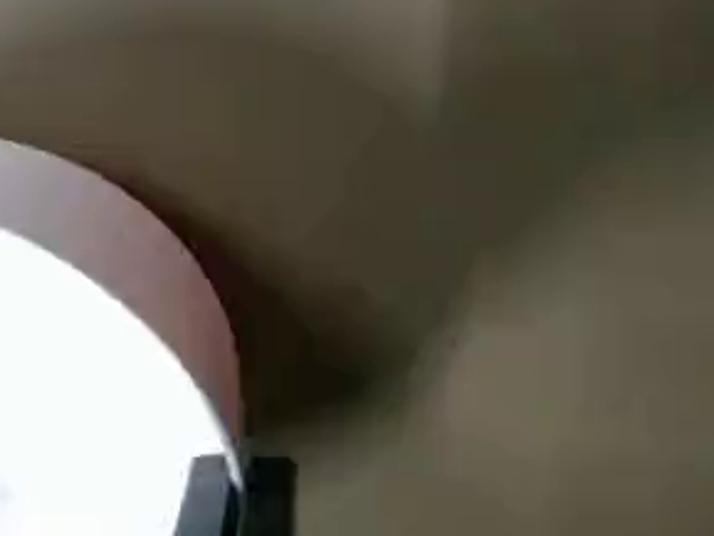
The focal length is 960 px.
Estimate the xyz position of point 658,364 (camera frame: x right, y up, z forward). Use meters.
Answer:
(0.062, -0.019, 0.204)

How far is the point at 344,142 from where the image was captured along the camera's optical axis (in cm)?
17.4

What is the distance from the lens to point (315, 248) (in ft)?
0.611

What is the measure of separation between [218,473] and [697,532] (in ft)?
0.438

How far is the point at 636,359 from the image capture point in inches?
8.01

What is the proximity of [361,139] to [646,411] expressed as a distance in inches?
3.49

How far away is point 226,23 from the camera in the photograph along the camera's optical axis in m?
0.161

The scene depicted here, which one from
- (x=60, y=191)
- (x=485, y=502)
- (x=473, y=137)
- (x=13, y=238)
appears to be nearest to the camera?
(x=13, y=238)

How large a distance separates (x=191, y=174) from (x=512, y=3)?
0.066 m

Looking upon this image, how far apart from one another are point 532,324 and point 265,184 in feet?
0.204

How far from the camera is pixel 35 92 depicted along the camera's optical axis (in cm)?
16.6

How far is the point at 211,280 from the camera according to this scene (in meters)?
0.189

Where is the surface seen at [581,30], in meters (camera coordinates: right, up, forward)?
(0.039, 0.041, 0.164)

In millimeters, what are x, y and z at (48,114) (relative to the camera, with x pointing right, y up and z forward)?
(-56, 28, 169)

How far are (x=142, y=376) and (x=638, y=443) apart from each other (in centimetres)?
10.8

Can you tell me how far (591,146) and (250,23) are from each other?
0.066m

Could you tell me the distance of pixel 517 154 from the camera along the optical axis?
0.580 ft

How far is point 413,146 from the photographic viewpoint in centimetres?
17.5

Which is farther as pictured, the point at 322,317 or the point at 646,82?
the point at 322,317

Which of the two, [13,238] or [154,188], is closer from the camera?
[13,238]

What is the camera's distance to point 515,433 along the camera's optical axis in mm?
213

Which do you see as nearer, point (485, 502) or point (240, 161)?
point (240, 161)

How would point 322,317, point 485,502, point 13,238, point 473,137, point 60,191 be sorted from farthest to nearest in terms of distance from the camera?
point 485,502 > point 322,317 > point 473,137 > point 60,191 > point 13,238
